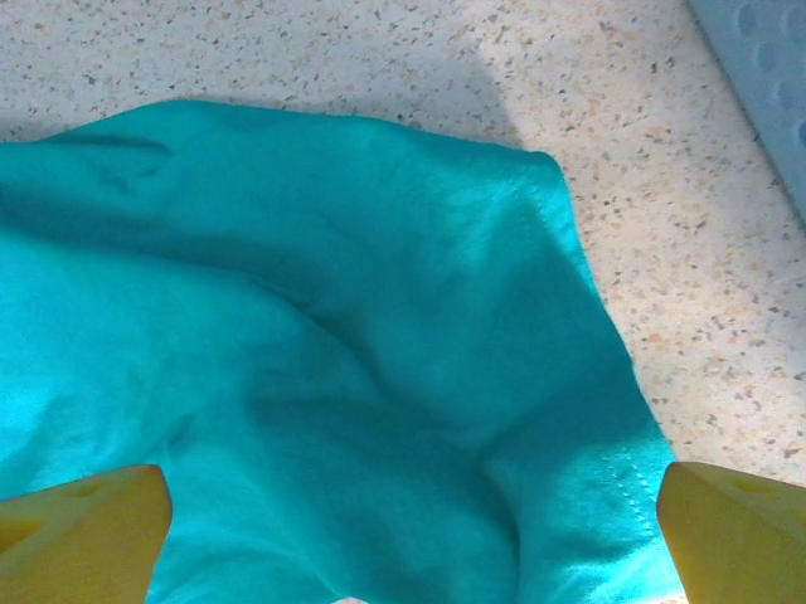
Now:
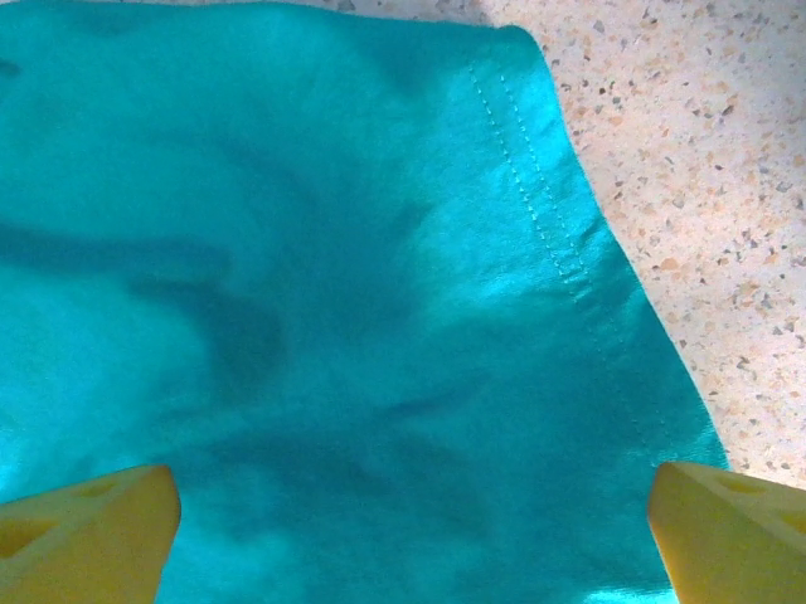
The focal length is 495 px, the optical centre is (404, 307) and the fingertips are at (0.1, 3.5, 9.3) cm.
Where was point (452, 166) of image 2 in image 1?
[491, 248]
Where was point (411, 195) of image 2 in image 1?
[458, 266]
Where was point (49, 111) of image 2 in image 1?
[191, 180]
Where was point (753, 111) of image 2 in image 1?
[720, 227]
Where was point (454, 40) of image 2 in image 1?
[499, 159]
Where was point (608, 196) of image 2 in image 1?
[609, 282]
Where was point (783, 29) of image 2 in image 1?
[741, 170]
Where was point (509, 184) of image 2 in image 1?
[532, 265]
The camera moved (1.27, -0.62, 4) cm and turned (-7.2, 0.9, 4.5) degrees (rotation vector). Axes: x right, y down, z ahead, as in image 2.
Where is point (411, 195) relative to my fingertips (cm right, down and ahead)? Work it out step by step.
Same point in image 1: (458, 266)
Lens distortion: small
Corrected for the turn = (458, 266) rotated by (7.2, -0.9, -4.5) degrees = (445, 199)
Disparity in x = 445 - 411 = 34 px
Pixels from centre = 445 - 404 = 41 px
Depth = (focal length · move right - pixels from centre · move ahead) / disparity = (495 · 1.27 - 41 · 4) / 34 = (628.65 - 164) / 34 = 464.65 / 34 = 13.7 cm
Right of the camera = (x - centre x) · depth / focal length = (411 - 404) · 13.7 / 495 = 0.2 cm
Down from the camera = (y - centre y) · depth / focal length = (195 - 307) · 13.7 / 495 = -3.1 cm
Offset = (right, down, depth) - fingertips = (0.2, -3.1, 13.7) - (0.1, 3.5, 9.3) = (0.1, -6.6, 4.4) cm
If I closed now, would that point be between the fingertips? no
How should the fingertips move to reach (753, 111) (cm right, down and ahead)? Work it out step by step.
Same point in image 1: (720, 227)
Lens distortion: small
Corrected for the turn = (720, 227) rotated by (7.2, -0.9, -4.5) degrees = (709, 138)
Disparity in x = 709 - 753 = -44 px
Pixels from centre = 709 - 404 = 305 px
Depth = (focal length · move right - pixels from centre · move ahead) / disparity = (495 · 1.27 - 305 · 4) / (-44) = (628.65 - 1220) / (-44) = -591.35 / (-44) = 13.4 cm
Right of the camera ≈ 9.6 cm
Down from the camera ≈ -5.4 cm
Offset = (right, down, depth) - fingertips = (9.6, -5.4, 13.4) - (0.1, 3.5, 9.3) = (9.5, -8.9, 4.1) cm
If I closed now, would that point be between the fingertips? no
